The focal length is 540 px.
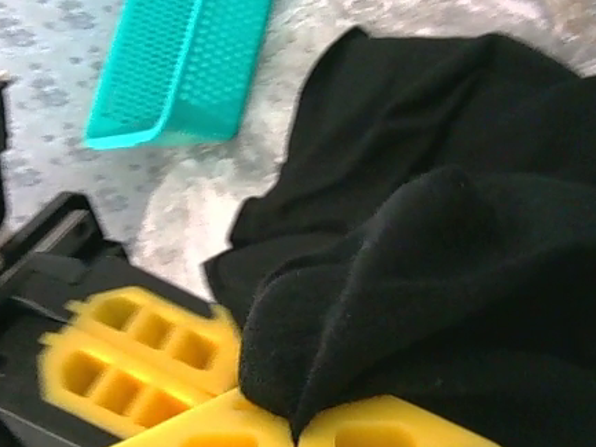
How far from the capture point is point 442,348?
0.091 metres

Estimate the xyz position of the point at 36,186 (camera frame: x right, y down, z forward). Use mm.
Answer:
(-359, -51, 728)

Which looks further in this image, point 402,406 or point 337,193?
point 337,193

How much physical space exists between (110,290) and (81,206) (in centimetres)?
4.9

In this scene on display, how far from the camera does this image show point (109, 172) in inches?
30.95

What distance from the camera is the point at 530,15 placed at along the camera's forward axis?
36.2 centimetres

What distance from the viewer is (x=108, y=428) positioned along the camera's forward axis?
12.7 cm

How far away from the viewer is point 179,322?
0.150 meters

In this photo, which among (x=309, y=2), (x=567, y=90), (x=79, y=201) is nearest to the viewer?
(x=79, y=201)

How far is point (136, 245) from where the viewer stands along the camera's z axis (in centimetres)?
75.5

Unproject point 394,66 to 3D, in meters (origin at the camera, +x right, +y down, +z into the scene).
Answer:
(0.078, -0.127, 0.429)

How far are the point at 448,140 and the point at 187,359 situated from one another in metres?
0.278

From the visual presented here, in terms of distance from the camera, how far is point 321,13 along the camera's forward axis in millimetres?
553

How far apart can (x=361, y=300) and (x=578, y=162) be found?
260mm

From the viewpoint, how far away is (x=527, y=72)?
33.9 centimetres

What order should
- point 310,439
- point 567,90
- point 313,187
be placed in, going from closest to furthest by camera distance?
point 310,439, point 567,90, point 313,187

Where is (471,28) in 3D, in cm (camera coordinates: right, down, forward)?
(13.1, -14.8, 39.9)

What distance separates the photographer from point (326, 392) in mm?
76

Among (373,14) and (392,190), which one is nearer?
(392,190)

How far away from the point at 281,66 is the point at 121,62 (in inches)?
10.81

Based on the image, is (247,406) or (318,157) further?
(318,157)

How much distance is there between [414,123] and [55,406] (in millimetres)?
313

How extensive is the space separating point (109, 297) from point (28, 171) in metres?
0.656
